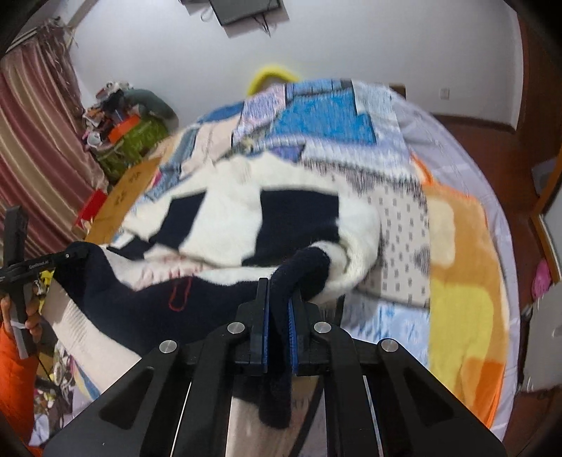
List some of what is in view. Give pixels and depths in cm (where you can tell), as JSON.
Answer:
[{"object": "sweater", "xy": [232, 211], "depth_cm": 29.3}, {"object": "striped curtain", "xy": [38, 148]}]

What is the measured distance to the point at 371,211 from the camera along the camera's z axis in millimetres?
253

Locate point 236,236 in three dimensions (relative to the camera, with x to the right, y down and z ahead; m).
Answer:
(-0.047, 0.004, 0.262)

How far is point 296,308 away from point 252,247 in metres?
0.16

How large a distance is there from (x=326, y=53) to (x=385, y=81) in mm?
447

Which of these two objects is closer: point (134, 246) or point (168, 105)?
point (134, 246)

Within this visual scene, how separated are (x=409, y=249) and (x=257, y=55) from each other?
150.3 centimetres

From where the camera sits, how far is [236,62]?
3.760 feet

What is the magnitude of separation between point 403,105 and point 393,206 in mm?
417

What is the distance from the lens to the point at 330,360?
0.198ft

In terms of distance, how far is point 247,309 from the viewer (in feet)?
0.29

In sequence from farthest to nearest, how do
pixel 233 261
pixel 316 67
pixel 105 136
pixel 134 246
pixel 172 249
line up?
pixel 105 136 → pixel 316 67 → pixel 134 246 → pixel 172 249 → pixel 233 261

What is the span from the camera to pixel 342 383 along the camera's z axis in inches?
1.94

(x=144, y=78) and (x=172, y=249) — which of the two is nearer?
(x=172, y=249)

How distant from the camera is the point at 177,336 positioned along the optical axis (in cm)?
15.8

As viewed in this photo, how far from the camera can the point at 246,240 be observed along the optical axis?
0.26 metres

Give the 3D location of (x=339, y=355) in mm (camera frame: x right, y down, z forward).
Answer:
(21, 40, 61)

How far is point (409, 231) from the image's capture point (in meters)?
0.27
